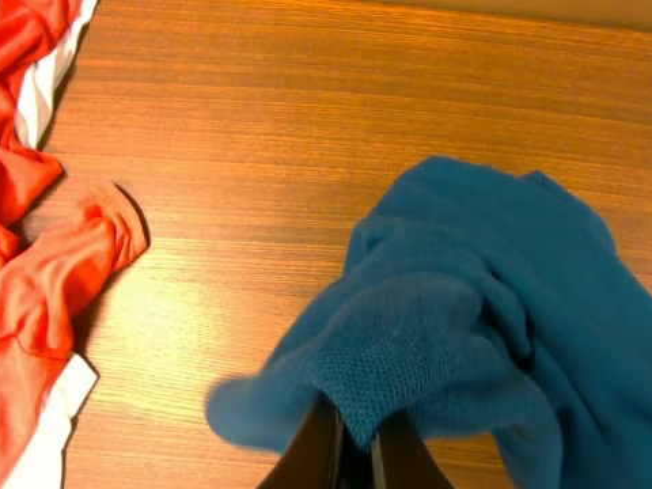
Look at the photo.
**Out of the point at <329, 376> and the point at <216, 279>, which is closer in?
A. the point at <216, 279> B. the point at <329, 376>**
B

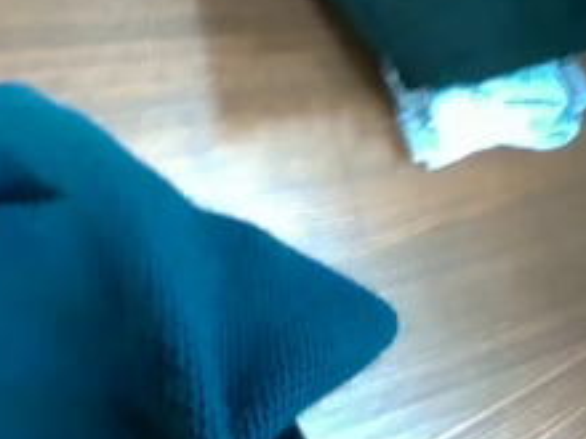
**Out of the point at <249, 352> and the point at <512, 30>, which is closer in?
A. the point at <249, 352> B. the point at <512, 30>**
A

